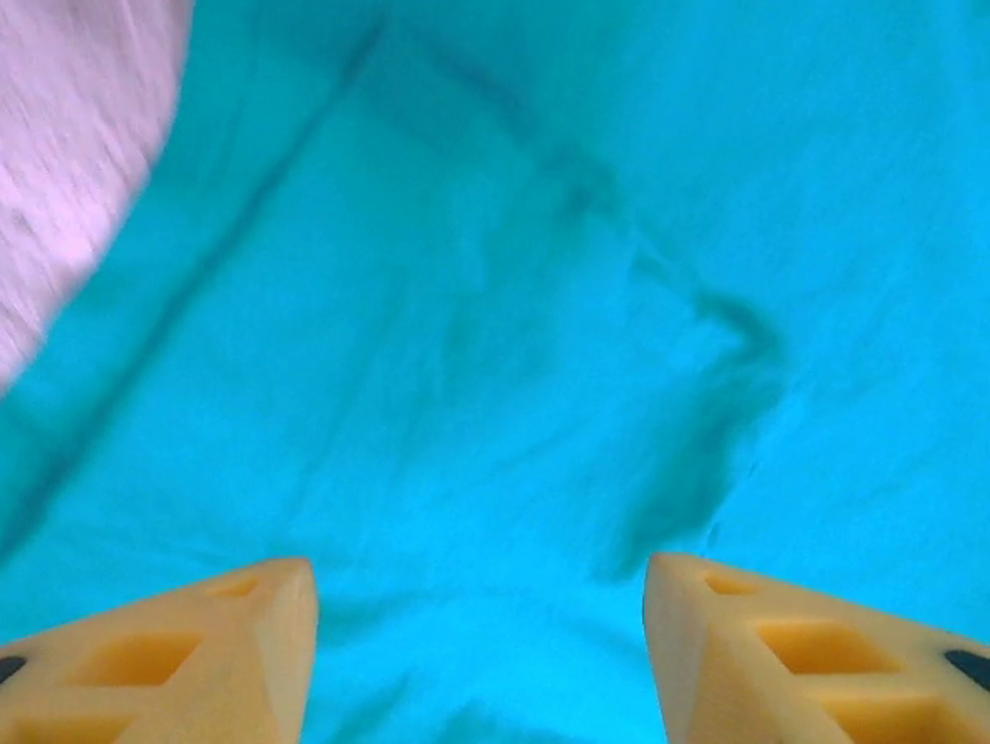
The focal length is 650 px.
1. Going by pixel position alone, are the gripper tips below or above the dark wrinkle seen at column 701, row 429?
below
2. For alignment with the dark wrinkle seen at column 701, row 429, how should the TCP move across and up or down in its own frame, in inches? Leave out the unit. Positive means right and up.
+2.8, -1.6
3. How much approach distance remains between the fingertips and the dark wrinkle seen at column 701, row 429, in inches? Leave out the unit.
4.2
